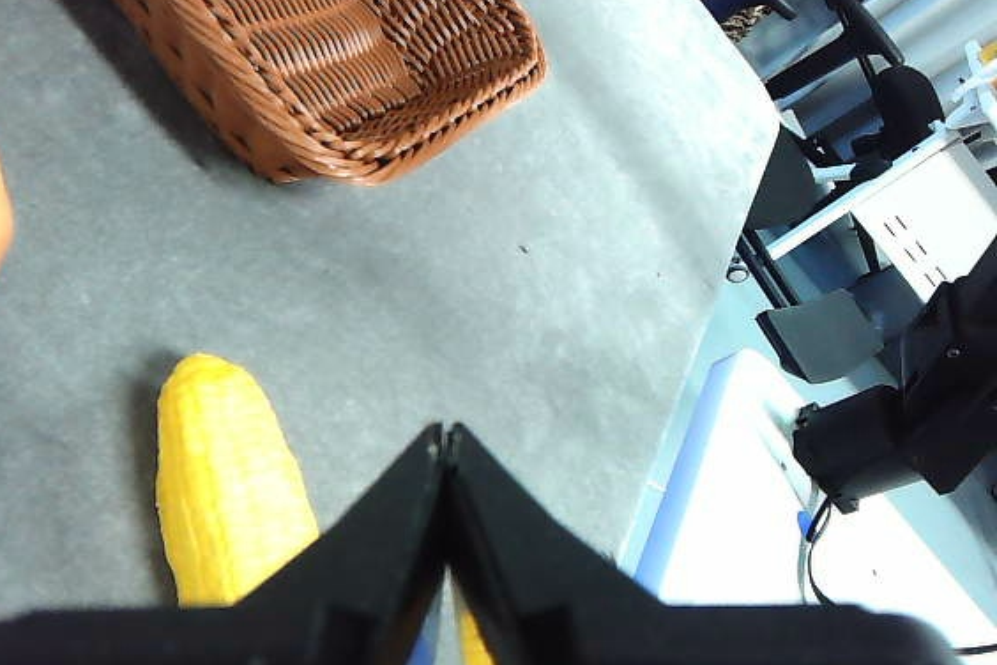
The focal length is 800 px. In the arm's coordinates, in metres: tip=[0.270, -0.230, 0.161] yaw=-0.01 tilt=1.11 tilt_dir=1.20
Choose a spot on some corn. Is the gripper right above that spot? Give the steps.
Corn: pixel (232, 503)
Spot straight below the gripper: (147, 634)
Offset right in the image ≈ 0.006 m
Offset up in the image ≈ 0.029 m
Image right, in the arm's axes = (cos(yaw), sin(yaw)) = (cos(-0.01), sin(-0.01)) = (1.000, -0.010)
Image up, in the arm's axes = (-sin(yaw), cos(yaw)) = (0.010, 1.000)
Move = offset right · image right + offset up · image up = 0.006 · (1.000, -0.010) + 0.029 · (0.010, 1.000) = (0.006, 0.029) m
Target = tip + move = (0.270, -0.230) + (0.006, 0.029) = (0.276, -0.201) m
Distance to move = √(0.006² + 0.029²) = 0.030 m
Lined up (within 0.02 m)? 0.030 ≥ 0.02, so no
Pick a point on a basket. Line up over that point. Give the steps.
Basket: pixel (338, 48)
Spot straight below the gripper: (147, 634)
Offset right in the image ≈ 0.026 m
Offset up in the image ≈ 0.263 m
Image right, in the arm's axes = (cos(yaw), sin(yaw)) = (cos(-0.01), sin(-0.01)) = (1.000, -0.010)
Image up, in the arm's axes = (-sin(yaw), cos(yaw)) = (0.010, 1.000)
Move = offset right · image right + offset up · image up = 0.026 · (1.000, -0.010) + 0.263 · (0.010, 1.000) = (0.029, 0.263) m
Target = tip + move = (0.270, -0.230) + (0.029, 0.263) = (0.299, 0.033) m
Distance to move = √(0.029² + 0.263²) = 0.265 m
Lined up before the move (within 0.02 m)? 0.265 ≥ 0.02, so no
